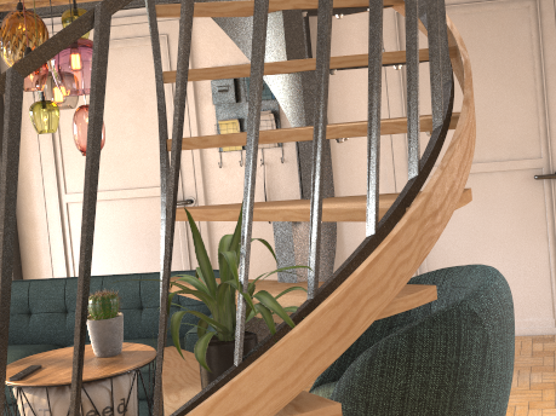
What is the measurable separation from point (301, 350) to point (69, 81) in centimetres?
238

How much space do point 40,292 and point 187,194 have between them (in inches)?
59.9

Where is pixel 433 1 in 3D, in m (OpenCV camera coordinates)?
(0.47, -0.63, 3.22)

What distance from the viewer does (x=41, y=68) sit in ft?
14.9

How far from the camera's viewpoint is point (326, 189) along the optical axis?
3.45m

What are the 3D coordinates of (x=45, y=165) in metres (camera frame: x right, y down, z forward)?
(-1.60, -0.30, 7.53)

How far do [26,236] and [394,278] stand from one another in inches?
207

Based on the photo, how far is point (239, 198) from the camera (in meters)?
7.25

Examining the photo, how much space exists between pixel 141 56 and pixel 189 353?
163 inches

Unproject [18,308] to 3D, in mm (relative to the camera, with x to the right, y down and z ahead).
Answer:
(-1434, 557, 6098)

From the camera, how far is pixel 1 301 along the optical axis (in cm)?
264

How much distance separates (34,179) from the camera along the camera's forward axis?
7597 mm

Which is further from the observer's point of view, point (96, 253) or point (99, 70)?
point (96, 253)

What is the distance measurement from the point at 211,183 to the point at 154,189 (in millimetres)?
401

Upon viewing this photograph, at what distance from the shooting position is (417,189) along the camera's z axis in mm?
3005

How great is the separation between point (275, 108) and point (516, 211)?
171 cm

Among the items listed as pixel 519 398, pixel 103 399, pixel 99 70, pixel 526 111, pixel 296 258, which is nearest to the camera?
pixel 99 70

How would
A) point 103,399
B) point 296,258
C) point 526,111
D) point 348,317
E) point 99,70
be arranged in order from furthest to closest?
point 526,111, point 103,399, point 296,258, point 348,317, point 99,70

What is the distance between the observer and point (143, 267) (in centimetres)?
746

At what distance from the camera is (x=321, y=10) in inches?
109

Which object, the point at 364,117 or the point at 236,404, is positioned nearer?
the point at 236,404

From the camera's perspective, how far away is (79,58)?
15.2ft

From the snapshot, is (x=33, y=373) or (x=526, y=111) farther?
(x=526, y=111)
